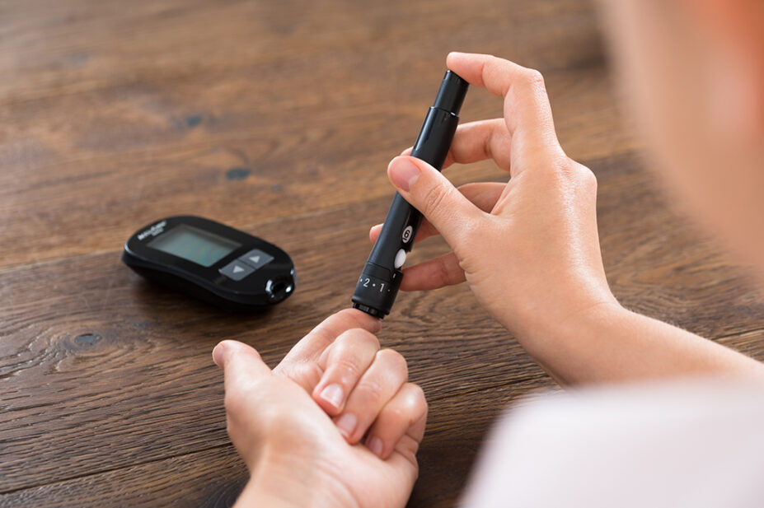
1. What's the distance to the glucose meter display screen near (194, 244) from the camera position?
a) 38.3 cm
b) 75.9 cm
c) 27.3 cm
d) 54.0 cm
d) 54.0 cm
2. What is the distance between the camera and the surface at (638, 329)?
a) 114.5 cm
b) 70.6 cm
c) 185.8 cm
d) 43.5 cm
d) 43.5 cm
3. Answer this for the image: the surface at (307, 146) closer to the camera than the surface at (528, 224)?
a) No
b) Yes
a) No
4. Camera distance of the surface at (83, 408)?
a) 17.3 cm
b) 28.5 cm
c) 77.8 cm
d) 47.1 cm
d) 47.1 cm
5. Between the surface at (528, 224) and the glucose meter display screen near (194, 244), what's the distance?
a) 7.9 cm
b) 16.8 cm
b) 16.8 cm
